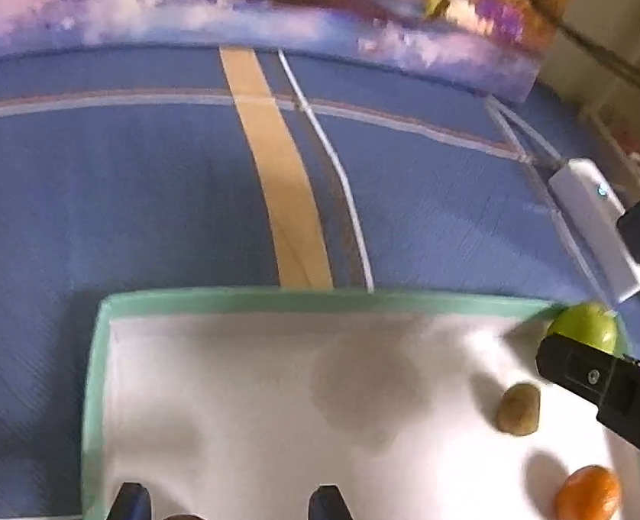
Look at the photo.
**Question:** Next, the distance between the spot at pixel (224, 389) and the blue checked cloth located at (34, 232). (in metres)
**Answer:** Around 0.112 m, point to point.

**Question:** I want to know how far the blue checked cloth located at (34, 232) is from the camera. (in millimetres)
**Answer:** The camera is 183 mm from the blue checked cloth located at (34, 232).

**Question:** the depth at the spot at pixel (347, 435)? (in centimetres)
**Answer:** Roughly 18.0 cm from the viewpoint.

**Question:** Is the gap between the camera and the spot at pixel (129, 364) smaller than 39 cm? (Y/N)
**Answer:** Y

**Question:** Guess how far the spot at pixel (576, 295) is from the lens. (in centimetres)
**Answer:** Approximately 29.4 cm.

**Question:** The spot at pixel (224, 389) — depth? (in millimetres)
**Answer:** 173 mm or so.

